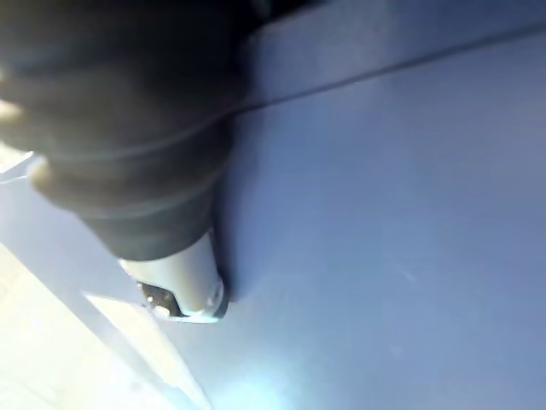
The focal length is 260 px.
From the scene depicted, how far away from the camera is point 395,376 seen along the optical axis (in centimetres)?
9.2

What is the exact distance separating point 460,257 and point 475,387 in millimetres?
50

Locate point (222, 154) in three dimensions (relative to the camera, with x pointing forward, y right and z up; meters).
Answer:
(0.062, -0.010, 0.014)

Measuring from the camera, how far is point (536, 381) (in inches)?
3.68

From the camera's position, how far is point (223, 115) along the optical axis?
61mm

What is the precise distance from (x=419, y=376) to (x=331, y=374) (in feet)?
0.130

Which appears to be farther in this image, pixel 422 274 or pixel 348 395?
pixel 348 395

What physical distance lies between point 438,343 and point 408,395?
3.4 centimetres

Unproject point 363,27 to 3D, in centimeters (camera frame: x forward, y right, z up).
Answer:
(6.2, 2.4, 4.5)

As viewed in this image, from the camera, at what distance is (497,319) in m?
0.064

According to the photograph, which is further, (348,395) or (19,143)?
(348,395)

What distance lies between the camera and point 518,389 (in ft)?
0.324

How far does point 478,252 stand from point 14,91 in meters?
0.096

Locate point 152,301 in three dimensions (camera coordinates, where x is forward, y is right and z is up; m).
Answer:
(0.086, -0.037, -0.029)

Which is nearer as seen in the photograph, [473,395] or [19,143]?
[19,143]

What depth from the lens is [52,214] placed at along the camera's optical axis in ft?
0.403

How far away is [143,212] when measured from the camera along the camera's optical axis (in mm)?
61

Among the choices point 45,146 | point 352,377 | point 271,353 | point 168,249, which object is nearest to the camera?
point 45,146

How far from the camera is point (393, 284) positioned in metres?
0.072

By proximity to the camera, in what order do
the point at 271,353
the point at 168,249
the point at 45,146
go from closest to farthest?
the point at 45,146, the point at 168,249, the point at 271,353

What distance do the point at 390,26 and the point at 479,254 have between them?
56mm

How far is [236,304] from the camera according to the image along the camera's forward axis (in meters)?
0.143
